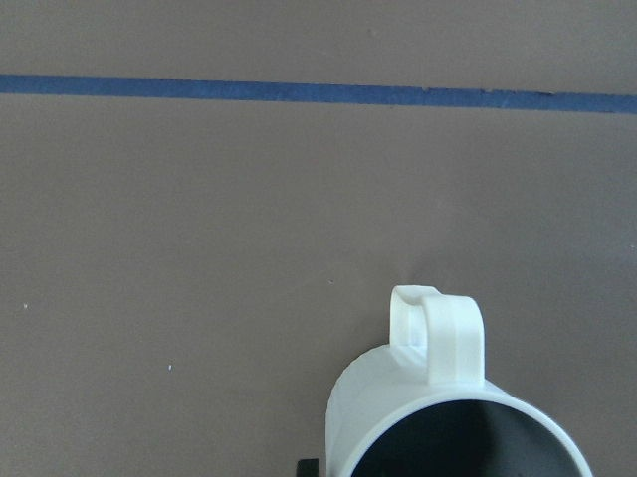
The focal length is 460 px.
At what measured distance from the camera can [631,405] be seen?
23.7 centimetres

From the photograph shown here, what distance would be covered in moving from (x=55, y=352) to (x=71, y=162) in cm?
9.7

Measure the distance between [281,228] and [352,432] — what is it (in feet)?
0.36

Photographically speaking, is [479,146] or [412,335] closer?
[412,335]

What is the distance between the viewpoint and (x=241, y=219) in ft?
0.78

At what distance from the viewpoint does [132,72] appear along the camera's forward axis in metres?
0.24

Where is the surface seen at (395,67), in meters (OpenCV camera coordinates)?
(0.040, -0.091, 0.240)

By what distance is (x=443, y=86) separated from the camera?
24.1 centimetres

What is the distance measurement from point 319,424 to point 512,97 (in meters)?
0.20

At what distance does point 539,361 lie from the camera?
0.24 m

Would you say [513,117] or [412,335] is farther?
[513,117]

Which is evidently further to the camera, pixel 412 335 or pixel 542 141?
pixel 542 141

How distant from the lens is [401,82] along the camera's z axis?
0.24 meters

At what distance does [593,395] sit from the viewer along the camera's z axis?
23.7cm

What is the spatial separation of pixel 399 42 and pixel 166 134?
0.425ft

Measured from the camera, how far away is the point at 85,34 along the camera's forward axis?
238mm

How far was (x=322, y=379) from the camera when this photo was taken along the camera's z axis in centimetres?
23.5

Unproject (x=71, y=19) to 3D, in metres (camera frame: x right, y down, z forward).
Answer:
(-0.128, -0.115, 0.238)

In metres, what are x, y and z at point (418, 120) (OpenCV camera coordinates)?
(0.052, -0.063, 0.240)

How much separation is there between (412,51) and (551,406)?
7.76 inches

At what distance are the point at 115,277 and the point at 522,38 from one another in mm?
244
